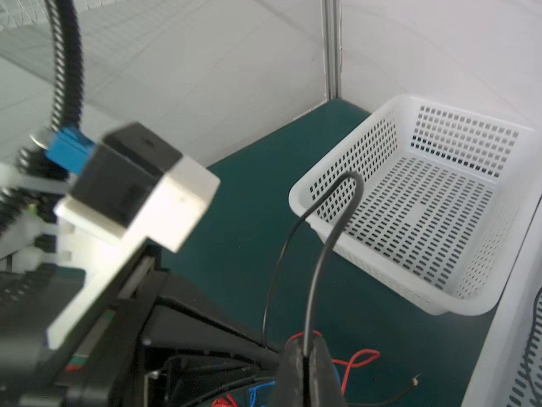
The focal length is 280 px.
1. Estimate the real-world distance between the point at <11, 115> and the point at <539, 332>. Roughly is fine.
About 77 centimeters, straight-line.
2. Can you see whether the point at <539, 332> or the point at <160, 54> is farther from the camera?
The point at <160, 54>, by depth.
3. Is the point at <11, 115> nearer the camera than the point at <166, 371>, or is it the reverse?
The point at <166, 371>.
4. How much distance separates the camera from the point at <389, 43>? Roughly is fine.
The camera is 56 centimeters from the point at <389, 43>.
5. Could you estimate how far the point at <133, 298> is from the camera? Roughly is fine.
About 17 centimeters.
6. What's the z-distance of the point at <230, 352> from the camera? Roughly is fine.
It's 16 centimeters away.
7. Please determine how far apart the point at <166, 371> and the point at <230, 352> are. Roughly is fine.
The distance is about 3 centimeters.
